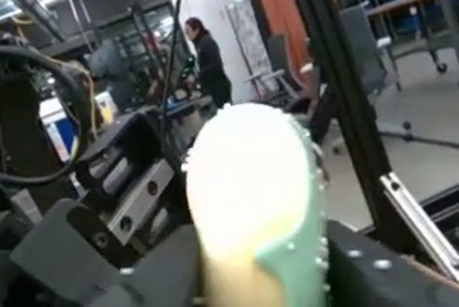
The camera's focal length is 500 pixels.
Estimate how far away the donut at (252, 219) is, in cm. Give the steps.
Actual size ≈ 2.1 cm
Opposite edges: (203, 266), (326, 257)
Size in pixels = √((326 − 203)² + (266 − 257)²) = 123 px
Depth = focal length × actual size ÷ size in pixels = 500 × 2.1 ÷ 123 = 8.5 cm
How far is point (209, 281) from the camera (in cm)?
8.6
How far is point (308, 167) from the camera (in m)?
0.086
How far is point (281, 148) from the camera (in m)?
0.086
